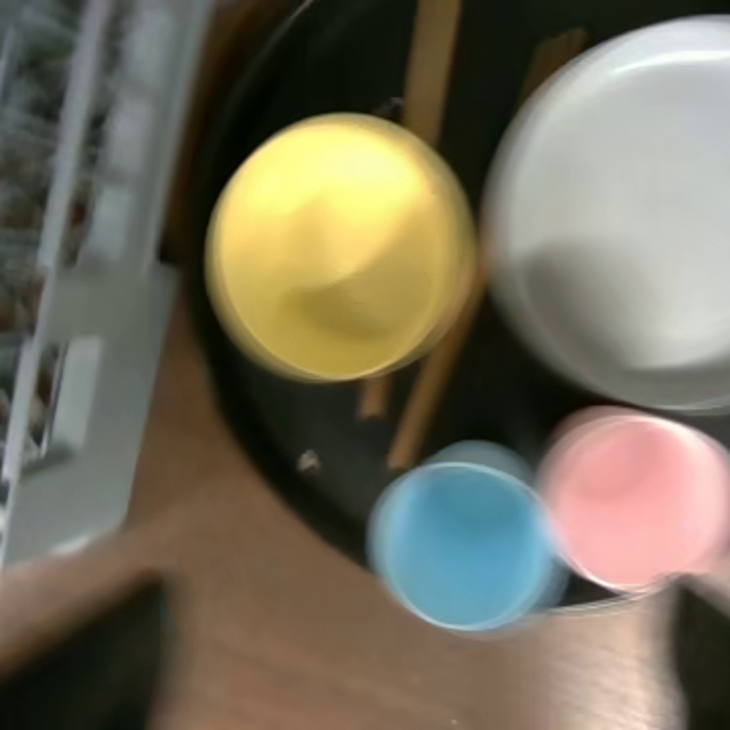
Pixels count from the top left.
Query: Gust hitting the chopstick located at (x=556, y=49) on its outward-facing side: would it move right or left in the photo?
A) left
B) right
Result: A
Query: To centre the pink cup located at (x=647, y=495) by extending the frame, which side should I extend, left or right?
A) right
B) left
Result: A
